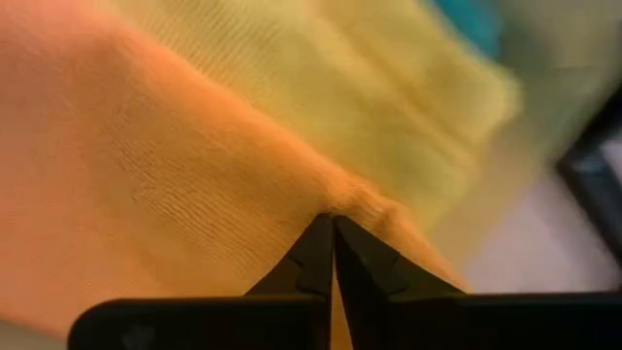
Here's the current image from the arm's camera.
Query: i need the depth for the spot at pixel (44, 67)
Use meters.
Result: 0.108 metres
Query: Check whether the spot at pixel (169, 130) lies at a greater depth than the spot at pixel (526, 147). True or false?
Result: false
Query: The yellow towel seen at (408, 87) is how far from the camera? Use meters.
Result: 0.129 metres
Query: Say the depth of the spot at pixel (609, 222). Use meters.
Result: 0.180 metres
